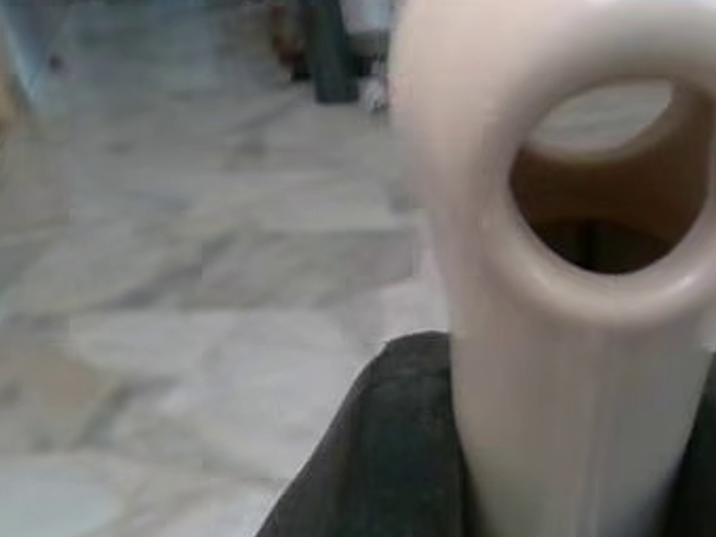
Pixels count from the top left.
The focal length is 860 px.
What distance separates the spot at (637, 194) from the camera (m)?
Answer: Maybe 0.064 m.
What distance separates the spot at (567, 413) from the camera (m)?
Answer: Maybe 0.062 m.
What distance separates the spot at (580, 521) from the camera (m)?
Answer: Maybe 0.069 m.
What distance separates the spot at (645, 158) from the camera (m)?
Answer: Maybe 0.064 m.
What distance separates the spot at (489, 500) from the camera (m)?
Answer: Maybe 0.070 m.
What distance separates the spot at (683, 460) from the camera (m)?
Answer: Maybe 0.073 m.
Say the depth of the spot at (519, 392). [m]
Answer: Its depth is about 0.063 m.
